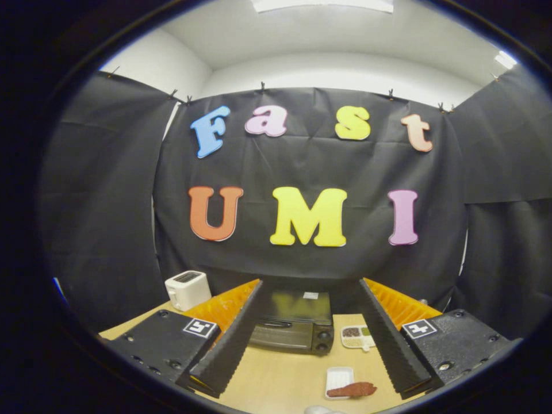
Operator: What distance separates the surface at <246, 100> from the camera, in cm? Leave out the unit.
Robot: 99
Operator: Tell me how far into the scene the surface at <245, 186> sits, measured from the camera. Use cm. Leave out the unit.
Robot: 92
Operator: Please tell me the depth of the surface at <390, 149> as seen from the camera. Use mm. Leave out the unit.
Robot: 771
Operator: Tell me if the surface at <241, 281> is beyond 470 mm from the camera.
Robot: Yes.
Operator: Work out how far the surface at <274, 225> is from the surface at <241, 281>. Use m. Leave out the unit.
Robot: 0.37
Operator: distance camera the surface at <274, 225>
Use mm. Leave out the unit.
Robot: 873
